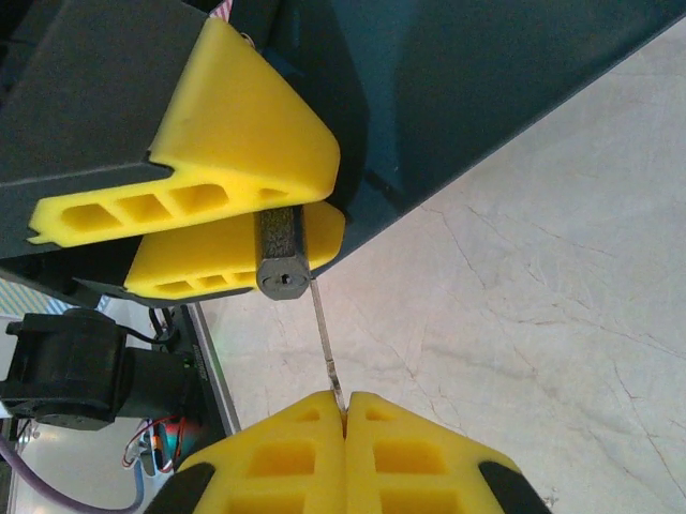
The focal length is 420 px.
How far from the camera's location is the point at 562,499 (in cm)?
17.9

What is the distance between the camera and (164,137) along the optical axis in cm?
7.4

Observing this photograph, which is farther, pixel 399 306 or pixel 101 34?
pixel 399 306

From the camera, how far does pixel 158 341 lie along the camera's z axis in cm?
45.4

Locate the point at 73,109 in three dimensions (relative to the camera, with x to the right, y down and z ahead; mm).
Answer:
(-48, -27, 76)

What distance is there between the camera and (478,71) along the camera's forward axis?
0.244 ft

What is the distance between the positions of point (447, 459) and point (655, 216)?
18.2 cm

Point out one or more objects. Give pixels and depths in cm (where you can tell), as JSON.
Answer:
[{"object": "small dark padlock", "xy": [281, 252], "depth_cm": 9.6}, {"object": "key", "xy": [322, 332]}]

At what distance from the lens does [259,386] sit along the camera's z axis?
346 mm

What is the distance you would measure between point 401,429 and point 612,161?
0.199 meters

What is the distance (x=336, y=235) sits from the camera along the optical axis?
0.122 metres

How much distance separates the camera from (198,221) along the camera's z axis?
0.093m

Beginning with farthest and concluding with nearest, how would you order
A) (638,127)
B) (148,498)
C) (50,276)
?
(148,498) → (638,127) → (50,276)

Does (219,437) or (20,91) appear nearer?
(20,91)

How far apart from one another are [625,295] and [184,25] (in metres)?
0.199

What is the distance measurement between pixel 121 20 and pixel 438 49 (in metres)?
0.063

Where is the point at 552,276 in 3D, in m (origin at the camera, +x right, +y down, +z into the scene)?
(0.107, 0.009, 0.210)

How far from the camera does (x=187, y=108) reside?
0.077 meters
